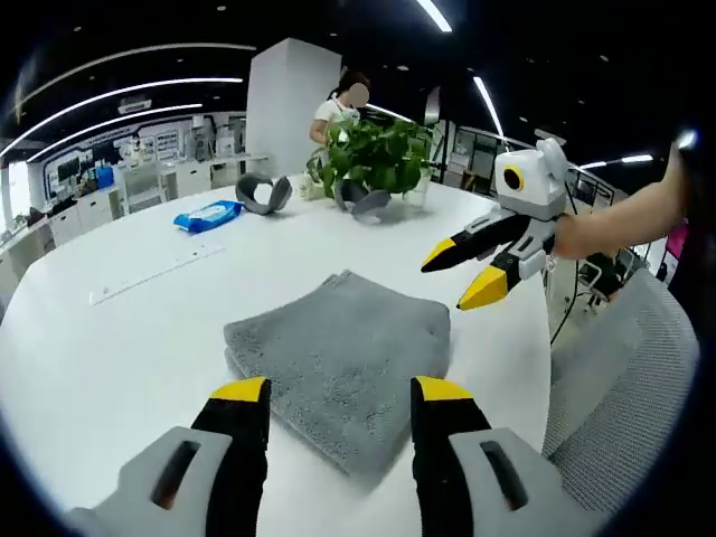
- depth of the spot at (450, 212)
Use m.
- 0.846 m from the camera.
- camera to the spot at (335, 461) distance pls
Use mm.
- 135 mm.
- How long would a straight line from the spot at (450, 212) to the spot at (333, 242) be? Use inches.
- Somewhere around 23.3 in.
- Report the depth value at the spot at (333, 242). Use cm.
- About 47.5 cm from the camera.
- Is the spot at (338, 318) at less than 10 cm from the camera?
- no
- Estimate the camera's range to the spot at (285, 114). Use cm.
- I'd say 263.8 cm.
